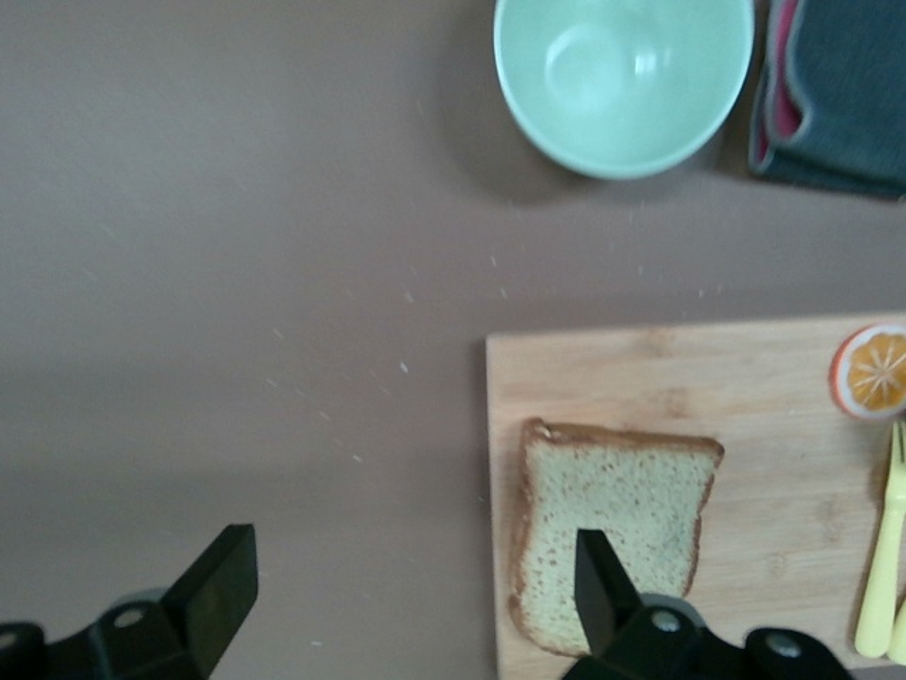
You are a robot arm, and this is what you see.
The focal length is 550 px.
<question>Estimate the position of the bread with respect to the gripper's fingertips: three numbers x, y, z in cm, camera axes x right, y down, z forward.</question>
<answer>(11.1, 2.1, 14.6)</answer>
